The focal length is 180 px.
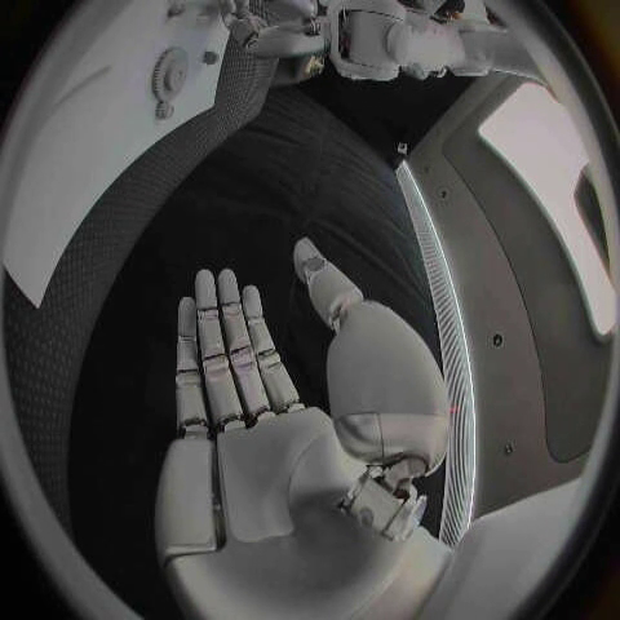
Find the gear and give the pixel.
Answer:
(169, 71)

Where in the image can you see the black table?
[144, 270]

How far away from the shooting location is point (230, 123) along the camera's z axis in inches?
13.92
